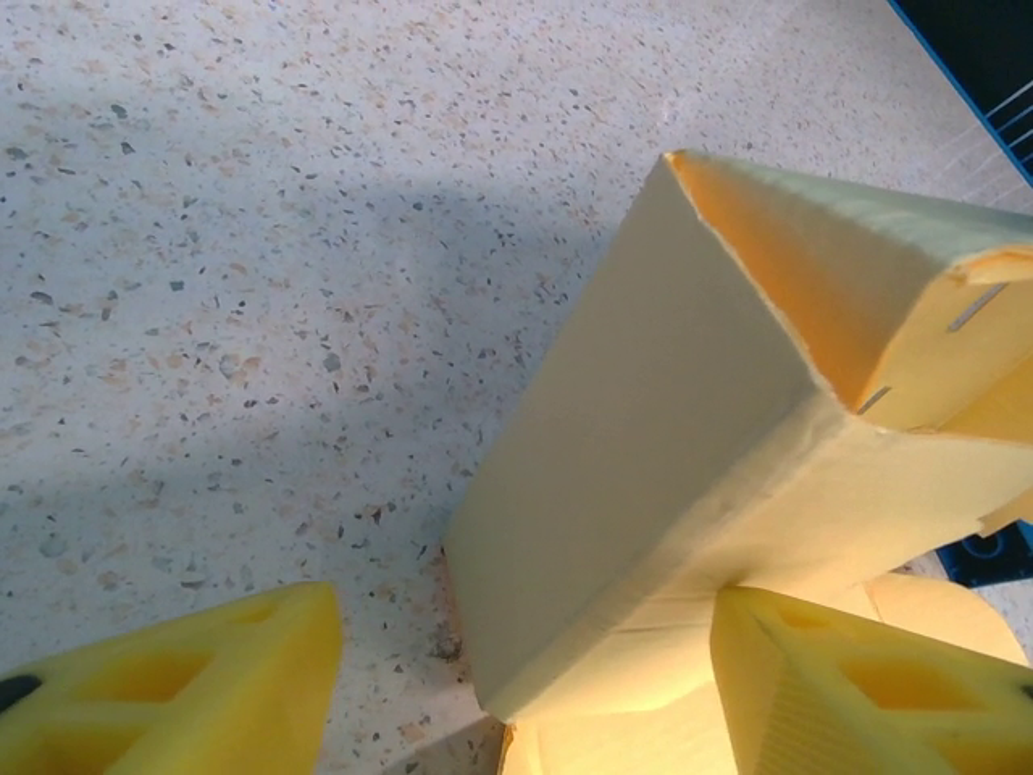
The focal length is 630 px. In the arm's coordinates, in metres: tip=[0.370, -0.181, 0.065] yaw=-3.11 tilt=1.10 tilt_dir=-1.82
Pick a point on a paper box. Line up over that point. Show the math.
Paper box: pixel (646, 436)
Spot straight below the gripper: (406, 662)
Offset right in the picture ≈ 0.003 m
Offset up in the picture ≈ 0.018 m
Picture right, in the arm's axes = (cos(yaw), sin(yaw)) = (cos(-3.11), sin(-3.11)) = (-1.000, -0.032)
Picture up, in the arm's axes = (-sin(yaw), cos(yaw)) = (0.032, -1.000)
Move = offset right × picture right + offset up × picture up = 0.003 × (-1.000, -0.032) + 0.018 × (0.032, -1.000) = (-0.002, -0.018) m
New position = tip + move = (0.370, -0.181) + (-0.002, -0.018) = (0.368, -0.199) m
Distance to move = √((-0.002)² + (-0.018)²) = 0.018 m
Lined up before moving (within 0.02 m)? 0.018 < 0.02, so yes
